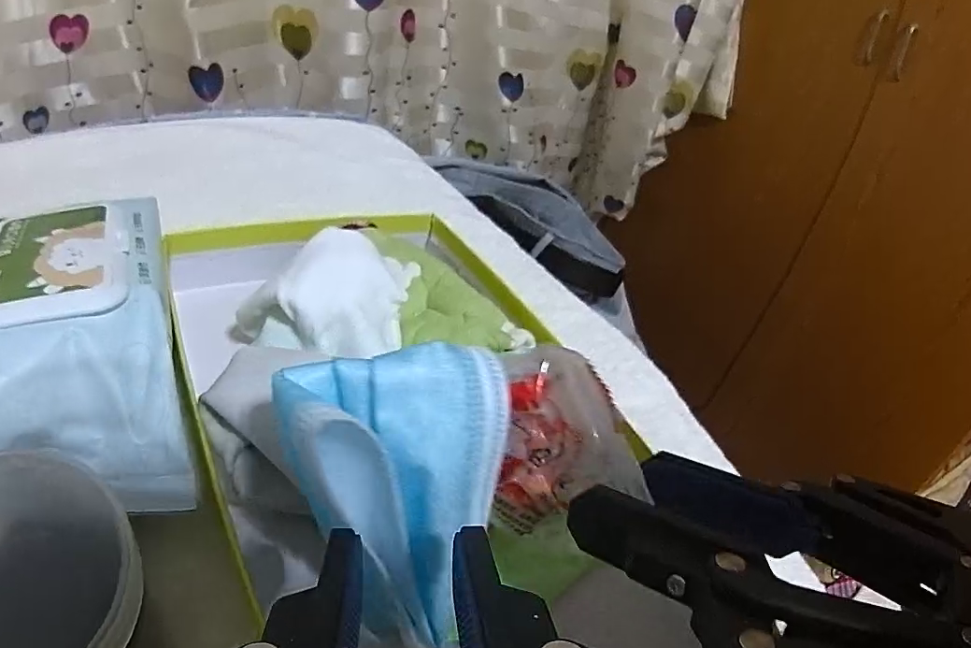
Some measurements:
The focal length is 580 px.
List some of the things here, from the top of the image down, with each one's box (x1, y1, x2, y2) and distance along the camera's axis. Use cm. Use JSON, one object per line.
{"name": "gray cloth", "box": [429, 158, 642, 348], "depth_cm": 74.9}
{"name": "white cloth", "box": [236, 227, 409, 358], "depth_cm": 20.8}
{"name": "green cloth", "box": [364, 230, 517, 352], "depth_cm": 24.6}
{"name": "gray cloth", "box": [200, 403, 310, 517], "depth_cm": 17.7}

